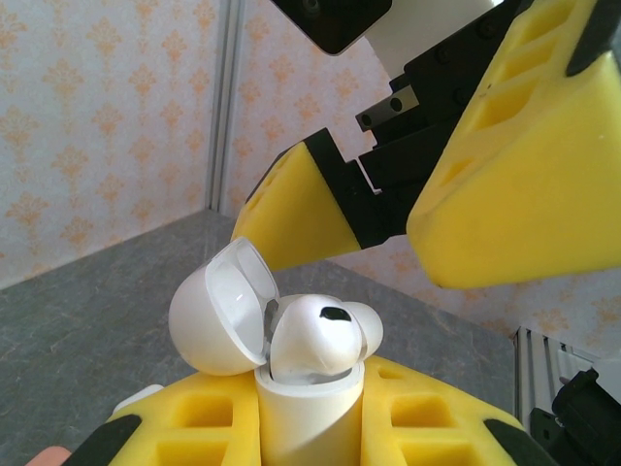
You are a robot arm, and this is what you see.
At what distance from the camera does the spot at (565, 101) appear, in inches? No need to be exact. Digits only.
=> 2
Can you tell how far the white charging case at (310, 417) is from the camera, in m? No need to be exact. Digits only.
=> 0.06
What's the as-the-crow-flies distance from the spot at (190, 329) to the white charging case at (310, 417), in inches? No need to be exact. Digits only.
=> 1
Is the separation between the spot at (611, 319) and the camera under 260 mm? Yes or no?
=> no
